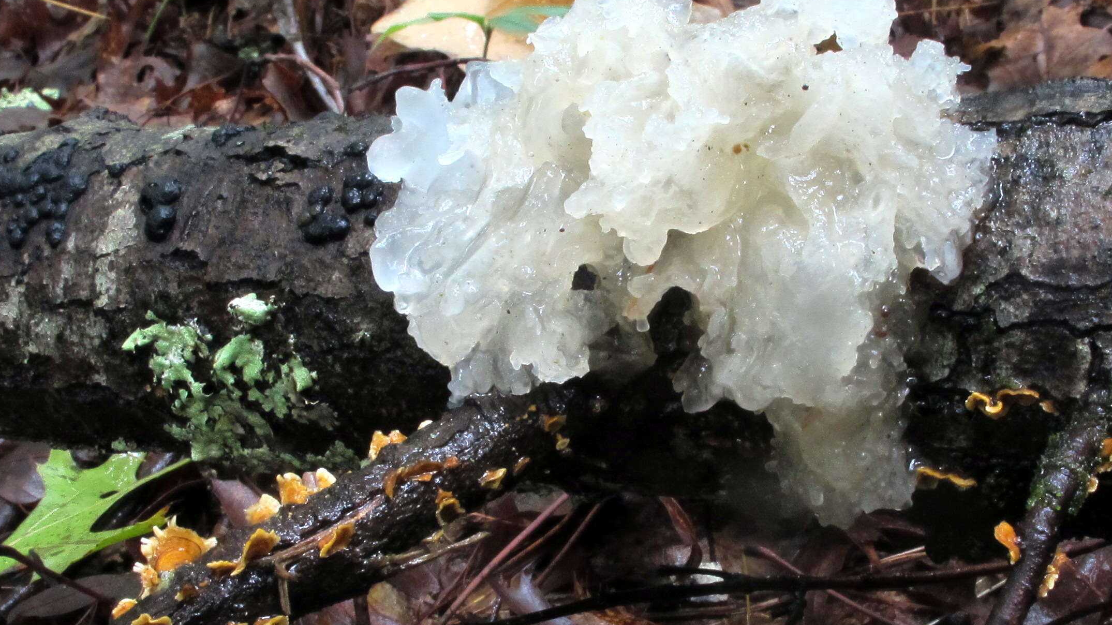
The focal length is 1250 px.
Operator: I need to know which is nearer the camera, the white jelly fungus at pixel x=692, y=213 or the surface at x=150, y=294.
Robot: the white jelly fungus at pixel x=692, y=213
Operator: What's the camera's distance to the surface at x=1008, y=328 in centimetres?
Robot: about 19.4 centimeters
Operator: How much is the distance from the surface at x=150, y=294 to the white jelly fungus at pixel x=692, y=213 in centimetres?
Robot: about 12.3 centimeters
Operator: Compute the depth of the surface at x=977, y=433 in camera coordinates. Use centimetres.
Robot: about 20.2 centimeters
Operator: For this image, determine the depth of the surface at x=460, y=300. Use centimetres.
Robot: about 19.7 centimeters
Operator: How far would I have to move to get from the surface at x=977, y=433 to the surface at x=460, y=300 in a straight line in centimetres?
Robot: about 8.6 centimeters
